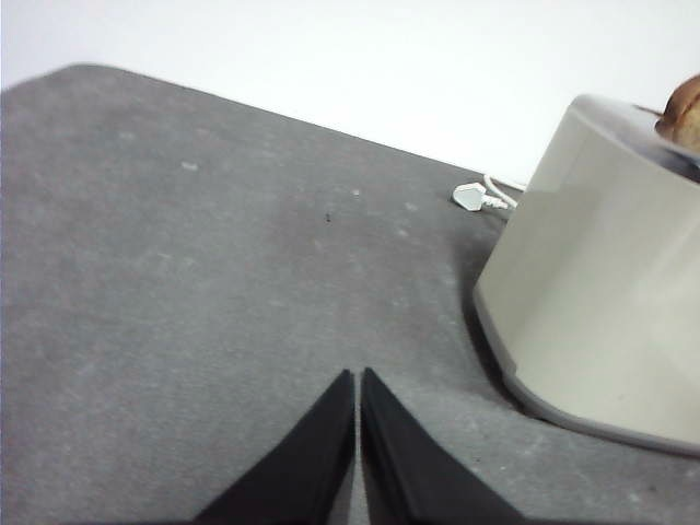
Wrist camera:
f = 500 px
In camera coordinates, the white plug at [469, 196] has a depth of 61.5 cm.
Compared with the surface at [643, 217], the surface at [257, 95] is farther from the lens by 45.2 cm.
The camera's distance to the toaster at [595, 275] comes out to 27.4 cm.
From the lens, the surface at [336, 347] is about 33.1 cm away.
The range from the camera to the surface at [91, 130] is 49.5 cm.
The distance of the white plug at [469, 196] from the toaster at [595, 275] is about 35.3 cm.
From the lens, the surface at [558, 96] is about 71.6 cm away.
